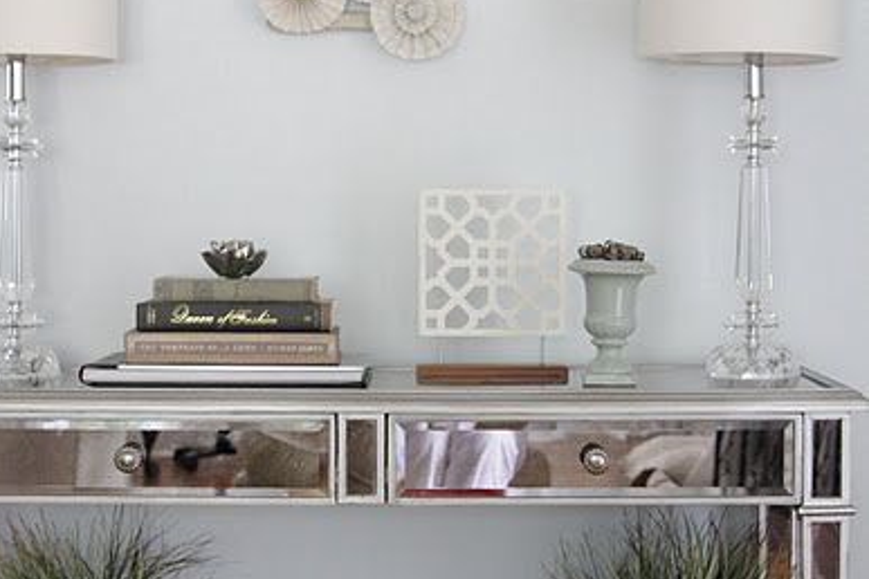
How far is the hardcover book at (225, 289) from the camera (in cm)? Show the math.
Edge pixels: (151, 287), (319, 289)
True size ≈ 23.3 cm
Apparent size = √((319 - 151)² + (289 - 287)²) = 168 px
Focal length ≈ 2020 px
Depth = focal length · true size / apparent size = 2020 · 23.3 / 168 = 280.2 cm
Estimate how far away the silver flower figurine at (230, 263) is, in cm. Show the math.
Edge pixels: (201, 258), (266, 258)
True size ≈ 9.2 cm
Apparent size = 266 - 201 = 65 px
Depth = focal length · true size / apparent size = 2020 · 9.2 / 65 = 285.9 cm
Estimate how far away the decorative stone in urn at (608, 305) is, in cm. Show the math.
Edge pixels: (611, 240), (611, 387)
True size ≈ 20.2 cm
Apparent size = 387 - 240 = 147 px
Depth = focal length · true size / apparent size = 2020 · 20.2 / 147 = 277.6 cm
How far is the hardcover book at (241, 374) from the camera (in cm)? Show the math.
Edge pixels: (78, 370), (370, 377)
True size ≈ 39.1 cm
Apparent size = √((370 - 78)² + (377 - 370)²) = 292 px
Depth = focal length · true size / apparent size = 2020 · 39.1 / 292 = 270.5 cm
